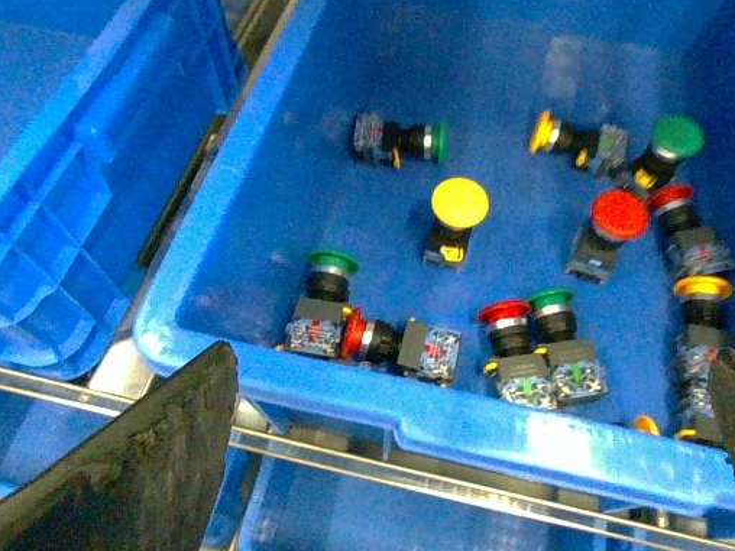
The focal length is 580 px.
(1) After spinning the image half a turn, is the red button at (x=619, y=213) on the right-hand side?
Solution: No.
(2) Splitting the image with a vertical line between the yellow button at (x=459, y=198) and the red button at (x=619, y=213), is the red button at (x=619, y=213) in the right or left part?
Solution: Right.
(3) After a top-bottom mirror of this image, would the green cap at (x=677, y=133) sit in the right or left half?
Solution: Right.
(4) Which side of the frame, right or left, would you cut away to lose the green cap at (x=677, y=133) while keeping the yellow button at (x=459, y=198)?
Solution: Right.
